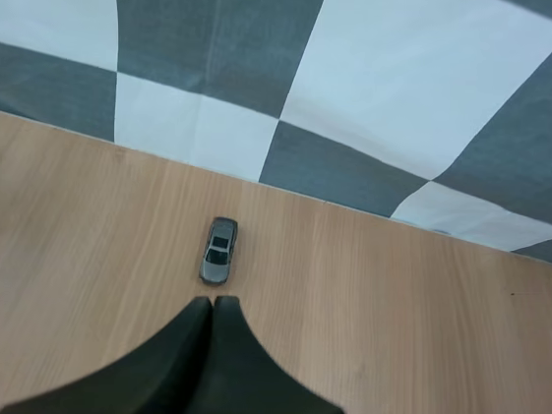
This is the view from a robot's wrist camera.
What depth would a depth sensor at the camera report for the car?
35.8 centimetres
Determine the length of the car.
6.4 centimetres
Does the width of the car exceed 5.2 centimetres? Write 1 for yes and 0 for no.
0
